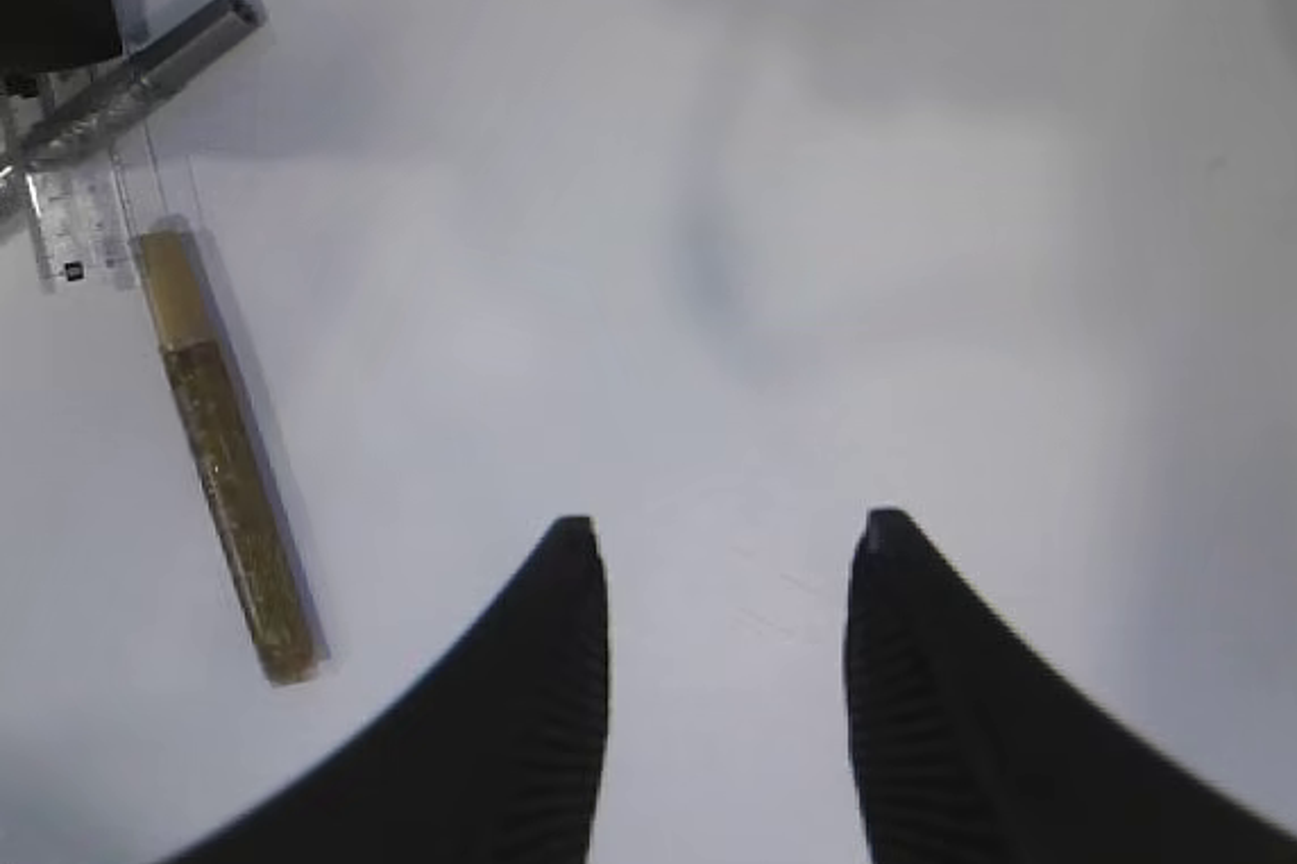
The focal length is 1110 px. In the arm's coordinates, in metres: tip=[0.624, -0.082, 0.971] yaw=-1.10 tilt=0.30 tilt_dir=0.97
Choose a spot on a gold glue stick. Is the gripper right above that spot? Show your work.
Gold glue stick: pixel (230, 468)
Going straight down, the gripper lands at: (804, 300)
Error right in the picture ≈ -0.155 m
Error up in the picture ≈ -0.047 m
Picture right, in the arm's axes = (cos(yaw), sin(yaw)) = (cos(-1.10), sin(-1.10)) = (0.454, -0.891)
Picture up, in the arm's axes = (-sin(yaw), cos(yaw)) = (0.891, 0.454)
Move = error right * picture right + error up * picture up = -0.155 * (0.454, -0.891) + (-0.047) * (0.891, 0.454) = (-0.112, 0.117) m
New position = tip + move = (0.624, -0.082) + (-0.112, 0.117) = (0.512, 0.035) m
Distance to move = sqrt((-0.112)^2 + 0.117^2) = 0.162 m
Lined up (within 0.02 m)? 0.162 >= 0.02, so no
